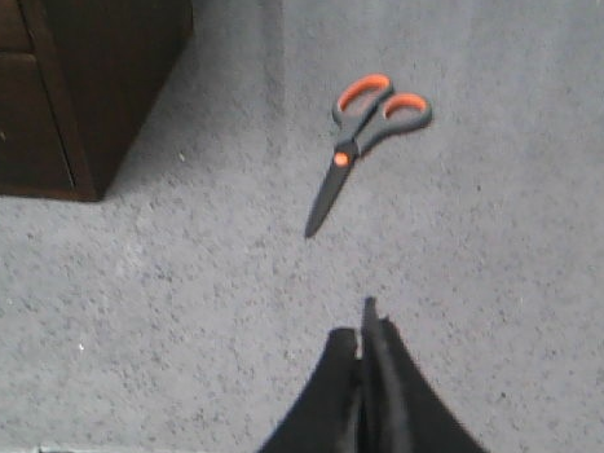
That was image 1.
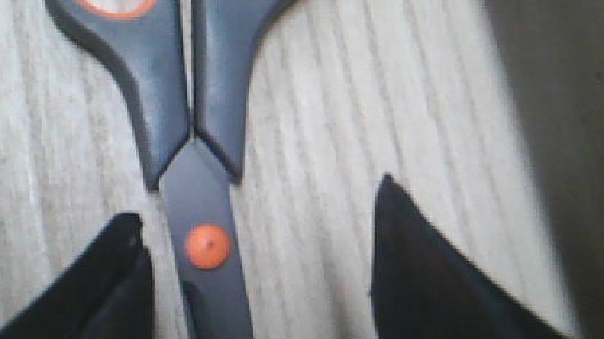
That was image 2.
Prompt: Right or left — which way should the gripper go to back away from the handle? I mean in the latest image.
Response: right

